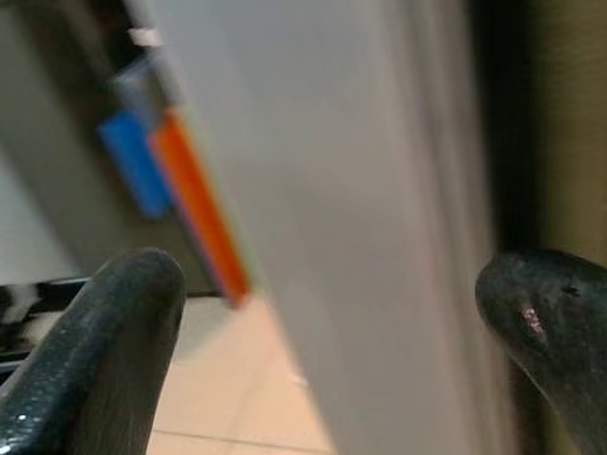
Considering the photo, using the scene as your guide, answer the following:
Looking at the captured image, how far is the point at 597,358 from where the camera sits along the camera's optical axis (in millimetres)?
70

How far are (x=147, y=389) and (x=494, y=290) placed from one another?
60 millimetres

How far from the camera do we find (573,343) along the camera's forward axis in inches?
2.92

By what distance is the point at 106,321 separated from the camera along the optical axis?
0.240 ft

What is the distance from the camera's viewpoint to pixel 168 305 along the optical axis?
92 mm

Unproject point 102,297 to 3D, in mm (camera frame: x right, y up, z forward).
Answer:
(-30, -10, 79)

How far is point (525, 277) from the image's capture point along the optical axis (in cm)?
8.8

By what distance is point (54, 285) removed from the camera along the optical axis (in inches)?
14.96

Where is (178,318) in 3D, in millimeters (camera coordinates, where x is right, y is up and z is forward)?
(-23, -17, 99)

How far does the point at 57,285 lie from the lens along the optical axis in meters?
0.379

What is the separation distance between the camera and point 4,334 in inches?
14.85

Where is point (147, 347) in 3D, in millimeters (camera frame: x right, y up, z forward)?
(-24, -18, 80)

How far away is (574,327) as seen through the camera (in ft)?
0.246
